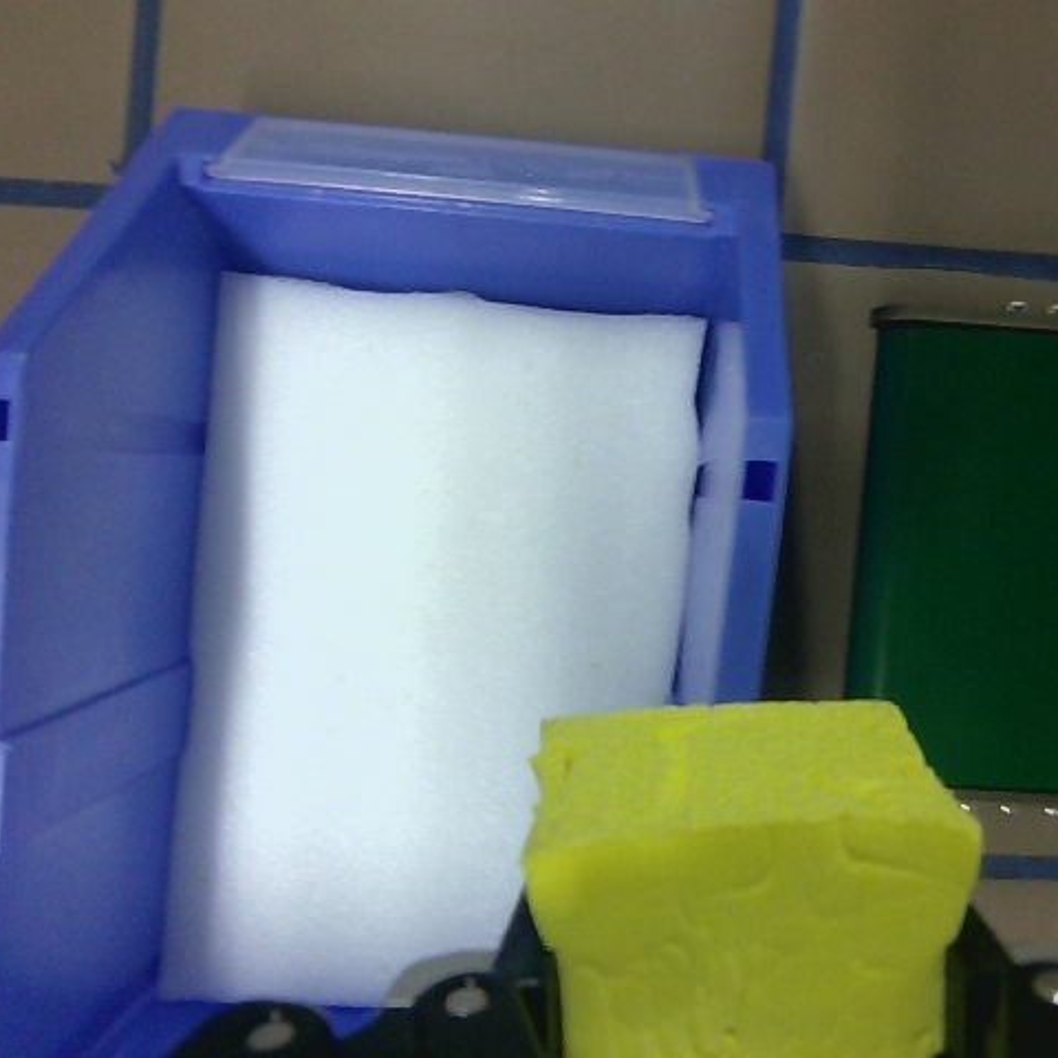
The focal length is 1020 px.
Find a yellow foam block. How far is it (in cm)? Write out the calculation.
Position in the image: (754, 871)
Opposite edges: (527, 879), (975, 879)
Size in pixels = 975 - 527 = 448 px
True size ≈ 5.8 cm
Depth = focal length · true size / size in pixels = 1020 · 5.8 / 448 = 13.2 cm
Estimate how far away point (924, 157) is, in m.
0.393
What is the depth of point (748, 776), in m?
0.142
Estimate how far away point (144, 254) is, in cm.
30.6
